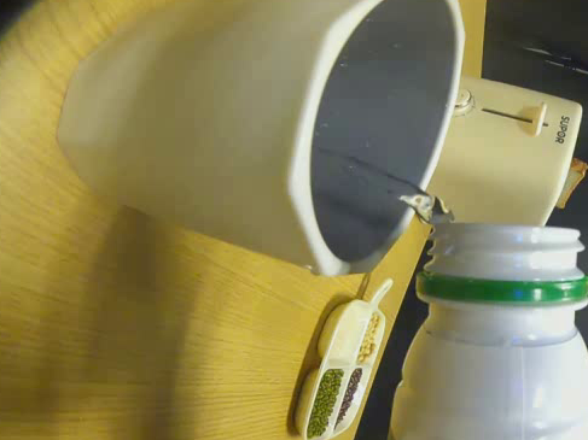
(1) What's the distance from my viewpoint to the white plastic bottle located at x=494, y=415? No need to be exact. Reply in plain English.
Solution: The white plastic bottle located at x=494, y=415 has a depth from the camera of 62 millimeters.
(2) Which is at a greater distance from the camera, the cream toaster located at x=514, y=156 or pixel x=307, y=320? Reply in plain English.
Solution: Given the cream toaster located at x=514, y=156 and pixel x=307, y=320, the farther one from the lens is pixel x=307, y=320.
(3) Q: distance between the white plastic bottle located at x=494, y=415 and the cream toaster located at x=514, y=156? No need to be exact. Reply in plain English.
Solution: From the white plastic bottle located at x=494, y=415 to the cream toaster located at x=514, y=156 it is 336 millimeters.
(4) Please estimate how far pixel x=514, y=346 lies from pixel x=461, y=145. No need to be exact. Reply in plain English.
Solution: The segment joining pixel x=514, y=346 and pixel x=461, y=145 has a length of 323 millimeters.
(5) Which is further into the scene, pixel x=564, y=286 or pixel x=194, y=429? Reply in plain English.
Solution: Of pixel x=564, y=286 and pixel x=194, y=429, the one with the larger depth is pixel x=194, y=429.
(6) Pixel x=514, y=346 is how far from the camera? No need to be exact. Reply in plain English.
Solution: Measured from the camera, pixel x=514, y=346 is 66 millimeters away.
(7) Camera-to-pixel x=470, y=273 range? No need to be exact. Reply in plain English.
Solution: Seen from the camera, pixel x=470, y=273 lies at a depth of 75 millimeters.
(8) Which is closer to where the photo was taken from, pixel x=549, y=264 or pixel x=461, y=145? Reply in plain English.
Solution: Checking pixel x=549, y=264 against pixel x=461, y=145, the one with less depth is pixel x=549, y=264.
